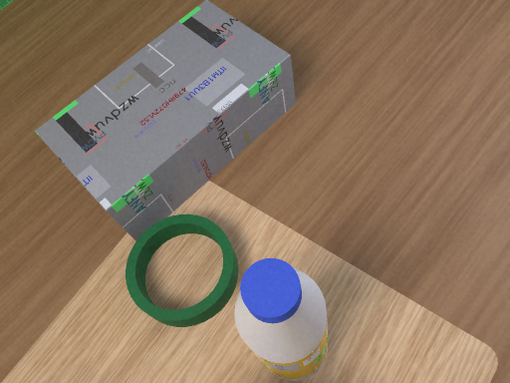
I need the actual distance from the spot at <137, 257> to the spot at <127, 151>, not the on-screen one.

9.2 cm

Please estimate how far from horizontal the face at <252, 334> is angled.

67°

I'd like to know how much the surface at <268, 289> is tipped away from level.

0°

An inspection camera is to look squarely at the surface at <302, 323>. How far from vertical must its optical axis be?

67°

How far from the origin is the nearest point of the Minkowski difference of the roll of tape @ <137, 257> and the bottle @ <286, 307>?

3.8 cm

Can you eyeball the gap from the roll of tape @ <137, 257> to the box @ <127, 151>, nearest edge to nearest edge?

0.9 cm

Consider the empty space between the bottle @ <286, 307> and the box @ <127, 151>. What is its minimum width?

13.8 cm

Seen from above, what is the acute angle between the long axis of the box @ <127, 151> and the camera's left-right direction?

44°

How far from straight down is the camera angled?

29°

